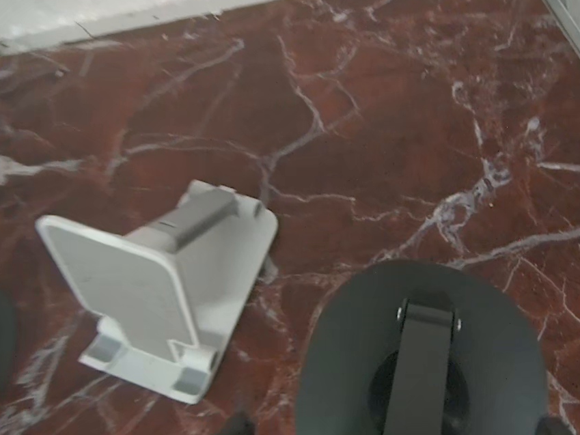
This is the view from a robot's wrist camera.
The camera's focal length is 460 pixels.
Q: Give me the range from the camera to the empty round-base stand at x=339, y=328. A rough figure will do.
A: About 0.16 m.
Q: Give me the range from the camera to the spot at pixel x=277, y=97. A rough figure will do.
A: About 0.35 m.
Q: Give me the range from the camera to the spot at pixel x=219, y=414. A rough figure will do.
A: About 0.27 m.
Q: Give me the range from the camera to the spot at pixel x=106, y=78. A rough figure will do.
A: About 0.38 m.
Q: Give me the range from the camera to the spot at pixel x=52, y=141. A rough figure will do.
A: About 0.37 m.
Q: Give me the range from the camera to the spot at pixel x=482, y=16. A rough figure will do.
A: About 0.36 m.
